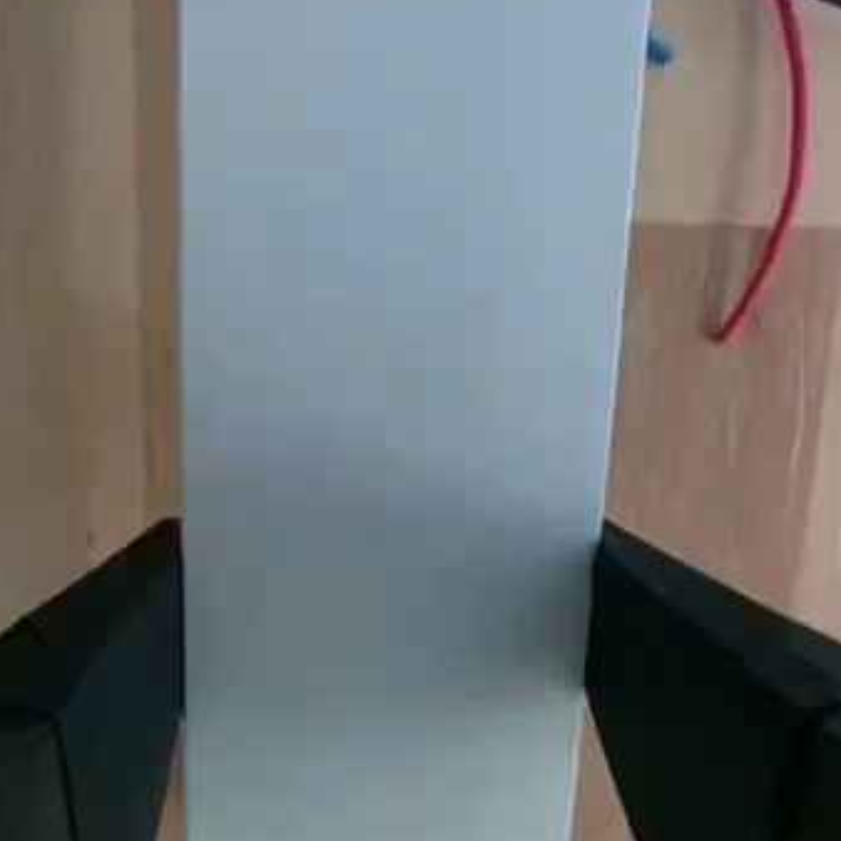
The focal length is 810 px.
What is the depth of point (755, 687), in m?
0.066
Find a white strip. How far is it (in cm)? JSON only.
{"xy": [414, 95], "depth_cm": 8.0}
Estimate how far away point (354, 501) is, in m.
0.086
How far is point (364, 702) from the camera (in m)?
0.090
